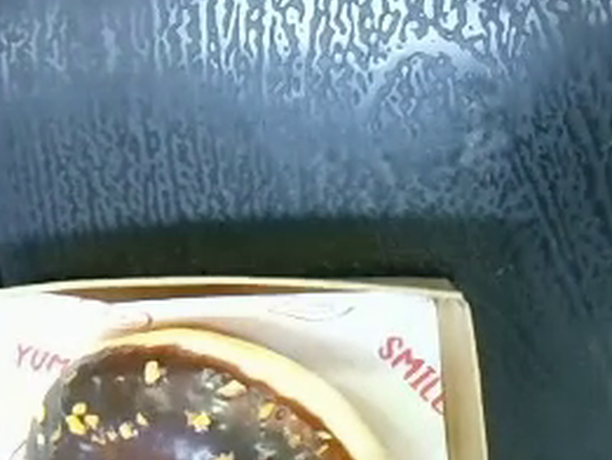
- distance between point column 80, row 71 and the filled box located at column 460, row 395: 0.11 metres
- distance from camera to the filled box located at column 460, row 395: 0.16 metres
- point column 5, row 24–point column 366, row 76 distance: 0.09 metres
